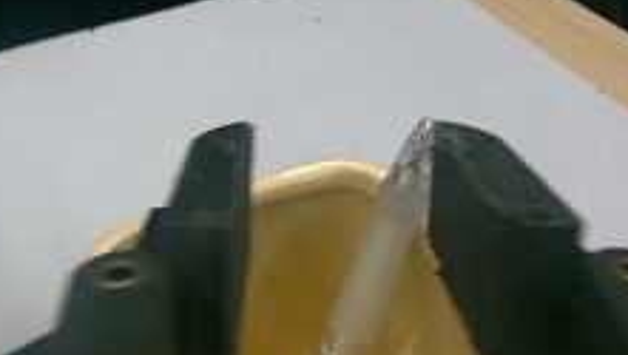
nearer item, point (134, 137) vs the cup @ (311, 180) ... The cup @ (311, 180)
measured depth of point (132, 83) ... 35.4 cm
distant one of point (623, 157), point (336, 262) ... Point (623, 157)
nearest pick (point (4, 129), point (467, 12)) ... Point (4, 129)
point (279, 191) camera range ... 15.6 cm
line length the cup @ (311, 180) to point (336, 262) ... 3.2 cm
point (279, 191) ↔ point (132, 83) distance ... 22.8 cm
